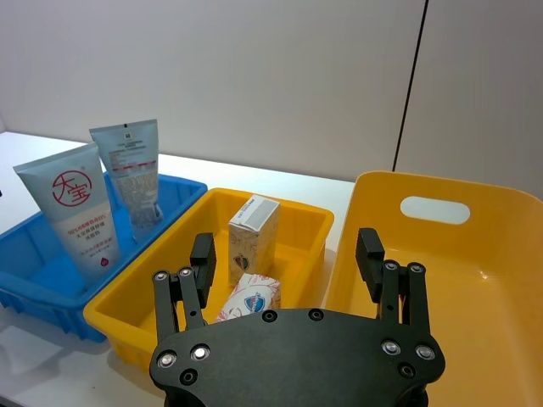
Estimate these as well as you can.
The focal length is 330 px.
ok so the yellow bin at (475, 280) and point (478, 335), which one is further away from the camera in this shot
the yellow bin at (475, 280)
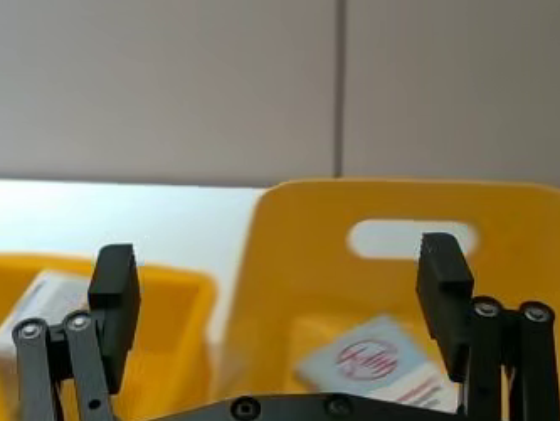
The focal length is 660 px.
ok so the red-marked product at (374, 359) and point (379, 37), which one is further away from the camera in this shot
point (379, 37)
